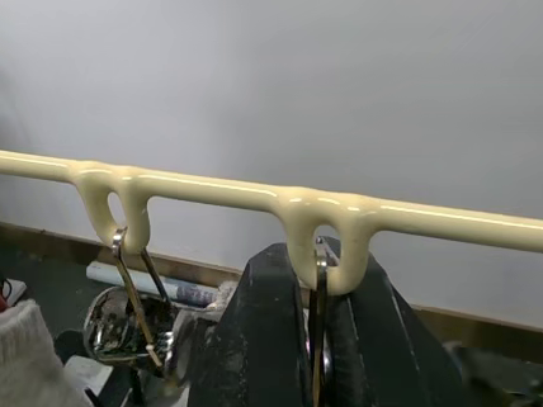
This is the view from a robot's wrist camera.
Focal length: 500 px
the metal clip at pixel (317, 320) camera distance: 7.9cm
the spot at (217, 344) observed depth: 6.9cm
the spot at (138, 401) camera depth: 94.2cm
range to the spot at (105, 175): 9.2cm
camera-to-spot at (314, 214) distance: 7.8cm
